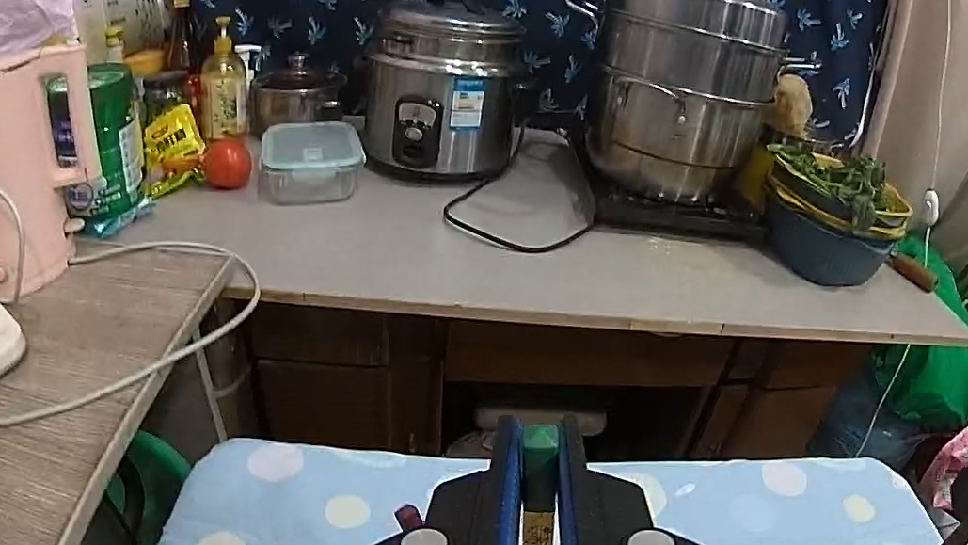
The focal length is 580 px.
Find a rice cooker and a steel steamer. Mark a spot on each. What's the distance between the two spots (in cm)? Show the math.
Rice cooker: pixel (441, 104), depth ≈ 78.9 cm
Steel steamer: pixel (686, 84), depth ≈ 72.4 cm
Difference across the image ≈ 33.4 cm
Depth difference = 78.9 - 72.4 = 6.5 cm
Straight-line distance = √(difference across the image² + depth difference²) = √(33.4² + 6.5²) = 34.0 cm
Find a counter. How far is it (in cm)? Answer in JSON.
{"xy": [630, 282], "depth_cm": 70.1}
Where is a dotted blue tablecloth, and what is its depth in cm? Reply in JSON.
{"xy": [772, 506], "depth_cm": 45.4}
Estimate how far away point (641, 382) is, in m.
0.84
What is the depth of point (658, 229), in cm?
84.0
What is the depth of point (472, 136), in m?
0.84
